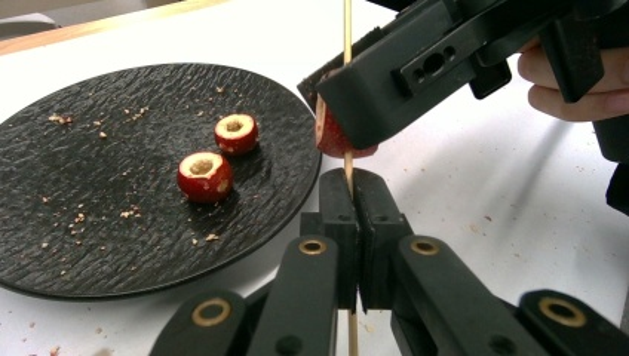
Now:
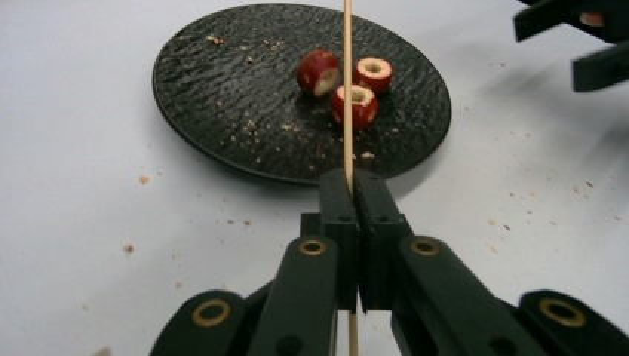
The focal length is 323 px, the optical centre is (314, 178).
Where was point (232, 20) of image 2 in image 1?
[86, 92]
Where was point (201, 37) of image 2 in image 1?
[40, 120]
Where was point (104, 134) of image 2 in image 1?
out of view
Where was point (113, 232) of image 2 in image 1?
out of view
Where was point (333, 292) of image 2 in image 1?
on the gripper
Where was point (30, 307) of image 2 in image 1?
out of view
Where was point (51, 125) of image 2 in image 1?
out of view
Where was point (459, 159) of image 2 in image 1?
hidden
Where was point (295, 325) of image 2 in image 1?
on the gripper
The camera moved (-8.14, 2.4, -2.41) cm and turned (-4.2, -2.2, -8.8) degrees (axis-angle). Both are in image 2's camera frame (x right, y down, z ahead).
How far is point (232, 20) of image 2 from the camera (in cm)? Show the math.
In image 1: (86, 92)
Lens distortion: small
Without the rotation = (86, 92) rotated by (4.2, 2.2, 8.8) degrees = (116, 35)
Shift in x = 116 - 232 = -116 px
Pixels from centre = 116 - 314 = -198 px
Depth = (focal length × move right - pixels from centre × move ahead) / shift = (323 × (-8.14) - (-198) × (-2.41)) / (-116) = (-2629.22 - 477.18) / (-116) = -3106.4 / (-116) = 26.8 cm
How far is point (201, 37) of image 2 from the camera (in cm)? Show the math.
In image 1: (40, 120)
Lens distortion: small
Without the rotation = (40, 120) rotated by (4.2, 2.2, 8.8) degrees = (69, 57)
Shift in x = 69 - 201 = -132 px
Pixels from centre = 69 - 314 = -245 px
Depth = (focal length × move right - pixels from centre × move ahead) / shift = (323 × (-8.14) - (-245) × (-2.41)) / (-132) = (-2629.22 - 590.45) / (-132) = -3219.67 / (-132) = 24.4 cm
